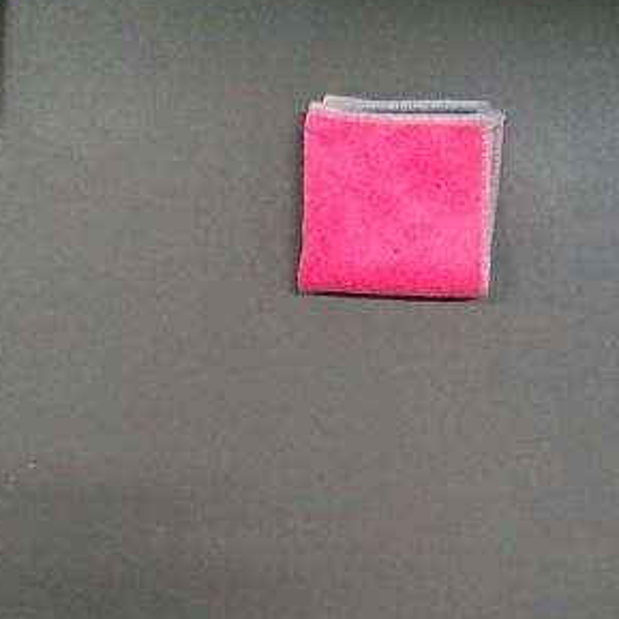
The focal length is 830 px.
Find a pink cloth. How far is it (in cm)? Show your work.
Location: (401, 183)
Endpoints: (396, 294), (404, 103)
Size in the image = sqrt((404 - 396)**2 + (294 - 103)**2) = 191 px
Real size ~ 11.8 cm
Depth = focal length * real size / size in the image = 830 * 11.8 / 191 = 51.3 cm
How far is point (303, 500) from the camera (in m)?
0.572
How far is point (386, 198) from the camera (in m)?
0.516
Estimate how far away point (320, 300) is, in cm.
54.8
